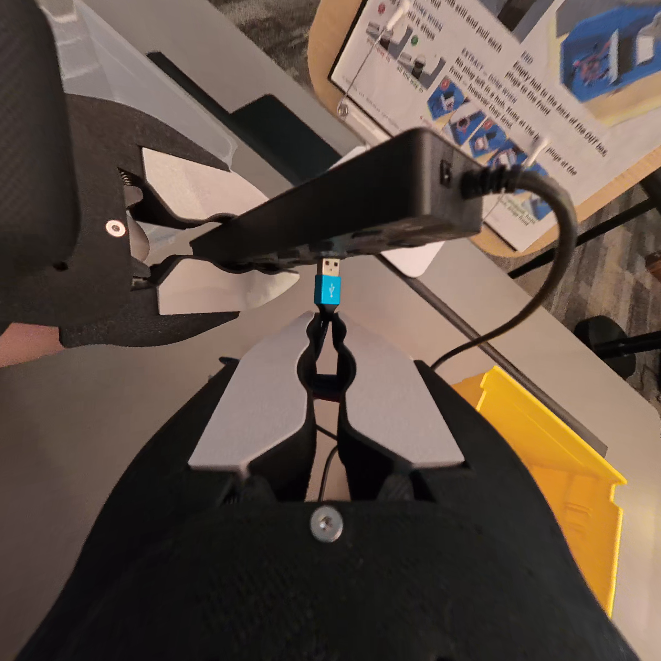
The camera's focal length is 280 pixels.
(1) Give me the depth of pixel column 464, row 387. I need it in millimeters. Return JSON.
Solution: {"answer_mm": 341}
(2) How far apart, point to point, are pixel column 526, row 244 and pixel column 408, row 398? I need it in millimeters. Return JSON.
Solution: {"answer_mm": 321}
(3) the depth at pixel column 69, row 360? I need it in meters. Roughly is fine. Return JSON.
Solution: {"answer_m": 0.28}
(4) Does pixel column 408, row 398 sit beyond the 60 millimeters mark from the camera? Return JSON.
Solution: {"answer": true}
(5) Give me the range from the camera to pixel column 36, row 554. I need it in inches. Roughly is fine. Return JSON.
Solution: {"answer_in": 9}
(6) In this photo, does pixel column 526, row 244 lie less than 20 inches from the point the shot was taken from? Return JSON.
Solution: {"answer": true}
